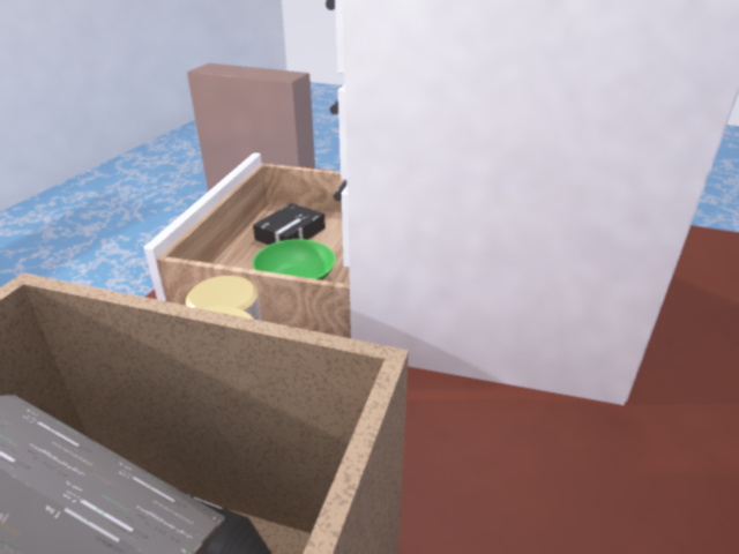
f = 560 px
(1) Is point (90, 449) or the bowl at (296, 259) the nearer one? Tell me briefly.
Solution: Point (90, 449).
(2) Which of the box at (289, 224) or point (183, 480) is the shorter distance from the camera? Answer in a sentence.
Solution: Point (183, 480) is nearer the lens.
(3) At what distance from the camera does point (283, 483) appear (inches)? Answer in a sentence.
Solution: I'd estimate 17.7 inches.
(4) Give me the range from the camera to point (574, 304). In inches, please. Answer in a sentence.
Solution: That's 21.8 inches.
(5) How far from the camera would you say point (572, 132) is (inches)? Tell me briefly.
Solution: Roughly 18.3 inches from the viewpoint.
(6) Find the distance between point (216, 412) and the camera. In inches, please. Tell me briefly.
Solution: Maybe 16.8 inches.
